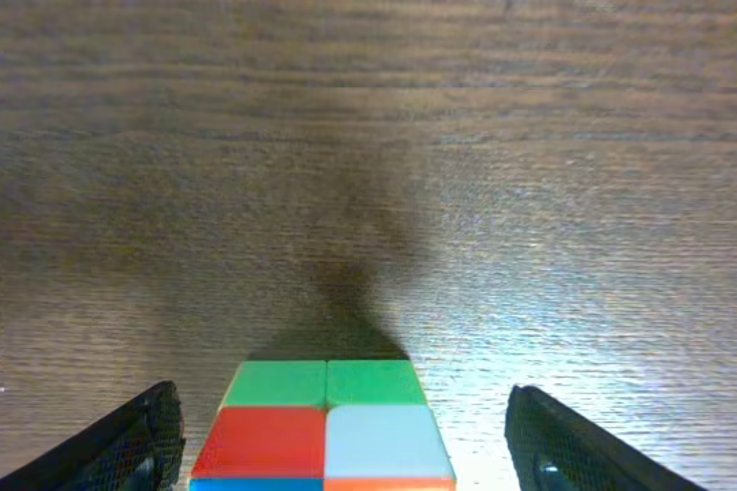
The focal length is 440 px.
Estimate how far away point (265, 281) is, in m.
0.123
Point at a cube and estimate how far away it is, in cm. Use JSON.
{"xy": [363, 381], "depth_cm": 11.4}
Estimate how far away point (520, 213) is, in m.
0.122
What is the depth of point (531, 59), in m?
0.114
